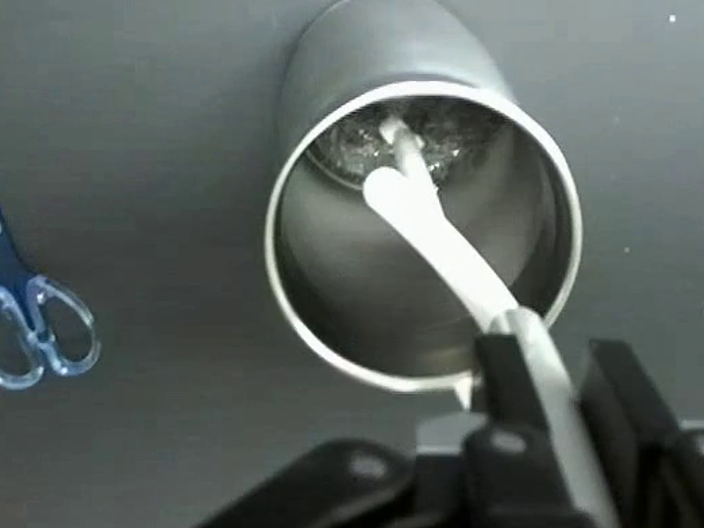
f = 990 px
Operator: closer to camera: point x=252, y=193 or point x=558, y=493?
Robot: Point x=558, y=493
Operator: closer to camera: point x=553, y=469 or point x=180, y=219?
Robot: Point x=553, y=469
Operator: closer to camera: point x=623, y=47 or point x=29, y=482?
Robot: Point x=623, y=47
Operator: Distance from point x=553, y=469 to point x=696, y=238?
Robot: Approx. 41.4 cm
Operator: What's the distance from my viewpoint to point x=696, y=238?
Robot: Approx. 50.3 cm
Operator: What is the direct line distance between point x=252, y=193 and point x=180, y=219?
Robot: Approx. 3.8 cm
